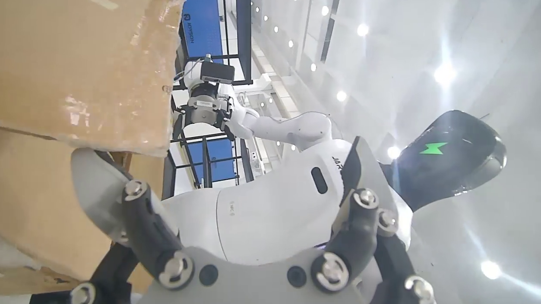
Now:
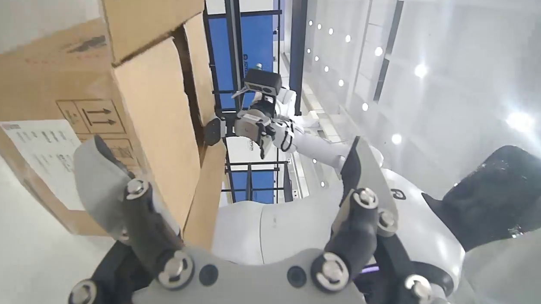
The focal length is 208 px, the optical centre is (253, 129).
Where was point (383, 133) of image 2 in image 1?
[329, 91]
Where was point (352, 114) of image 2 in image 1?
[302, 74]
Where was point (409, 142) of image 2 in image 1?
[351, 99]
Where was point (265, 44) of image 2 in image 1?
[209, 1]
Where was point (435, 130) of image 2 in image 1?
[374, 86]
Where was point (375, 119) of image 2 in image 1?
[322, 78]
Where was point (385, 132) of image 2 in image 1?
[331, 90]
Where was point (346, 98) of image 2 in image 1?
[295, 59]
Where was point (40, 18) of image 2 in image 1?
out of view
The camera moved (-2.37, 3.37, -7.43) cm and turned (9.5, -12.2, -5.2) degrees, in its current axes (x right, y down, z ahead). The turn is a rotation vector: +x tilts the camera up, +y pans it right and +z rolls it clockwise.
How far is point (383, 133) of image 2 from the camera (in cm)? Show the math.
In image 1: (329, 91)
Lens distortion: small
With the camera's turn undone = (329, 91) rotated by (-9.5, 12.2, 5.2) degrees = (385, 134)
Parallax in x = 385 − 383 = 2 px, too small to triangulate
Depth ≈ 519.0 cm
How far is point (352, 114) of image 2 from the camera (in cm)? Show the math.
In image 1: (302, 74)
Lens distortion: small
With the camera's turn undone = (302, 74) rotated by (-9.5, 12.2, 5.2) degrees = (353, 114)
Parallax in x = 353 − 352 = 1 px, too small to triangulate
Depth ≈ 588.0 cm
